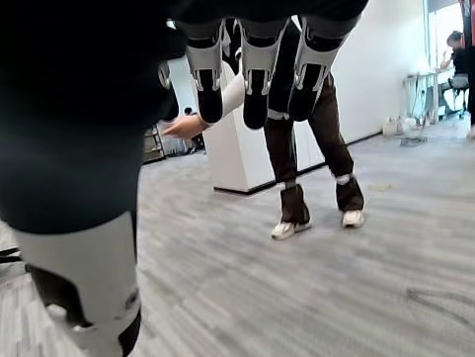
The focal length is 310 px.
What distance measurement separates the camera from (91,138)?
0.063 metres

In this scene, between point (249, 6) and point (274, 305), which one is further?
point (274, 305)

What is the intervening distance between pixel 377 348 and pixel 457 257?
50.4 cm

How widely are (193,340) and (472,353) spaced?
69.8 centimetres

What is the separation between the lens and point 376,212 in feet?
4.891

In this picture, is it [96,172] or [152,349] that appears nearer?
[96,172]

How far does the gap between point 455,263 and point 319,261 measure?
429 millimetres

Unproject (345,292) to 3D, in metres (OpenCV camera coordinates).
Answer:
(0.339, 0.361, 0.955)

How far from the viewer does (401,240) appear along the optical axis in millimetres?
1185

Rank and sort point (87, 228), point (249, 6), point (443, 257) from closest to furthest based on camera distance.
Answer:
1. point (249, 6)
2. point (87, 228)
3. point (443, 257)

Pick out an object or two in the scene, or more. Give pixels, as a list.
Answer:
- person (331,135)

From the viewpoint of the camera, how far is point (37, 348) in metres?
0.971

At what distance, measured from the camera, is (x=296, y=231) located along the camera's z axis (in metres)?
1.429

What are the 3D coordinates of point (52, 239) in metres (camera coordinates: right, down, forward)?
(-0.055, 0.018, 0.092)

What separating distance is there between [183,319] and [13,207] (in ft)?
3.283

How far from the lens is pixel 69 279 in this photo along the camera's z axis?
0.327 feet

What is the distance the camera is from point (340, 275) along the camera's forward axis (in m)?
1.043

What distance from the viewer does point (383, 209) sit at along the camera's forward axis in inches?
59.23
